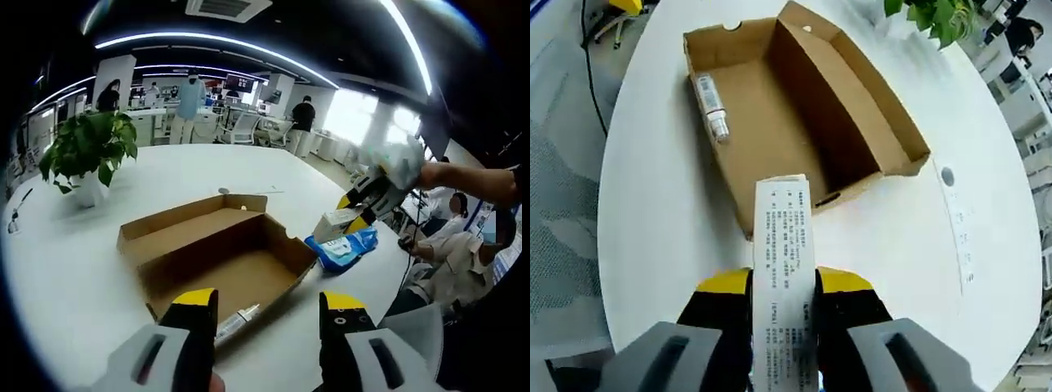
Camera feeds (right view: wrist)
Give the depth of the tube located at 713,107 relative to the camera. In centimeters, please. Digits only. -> 27.6
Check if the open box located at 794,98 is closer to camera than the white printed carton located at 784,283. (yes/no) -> No.
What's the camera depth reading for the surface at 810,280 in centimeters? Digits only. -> 9.6
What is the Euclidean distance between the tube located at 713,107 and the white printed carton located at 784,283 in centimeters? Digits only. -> 26.0
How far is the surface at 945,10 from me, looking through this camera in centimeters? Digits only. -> 29.0
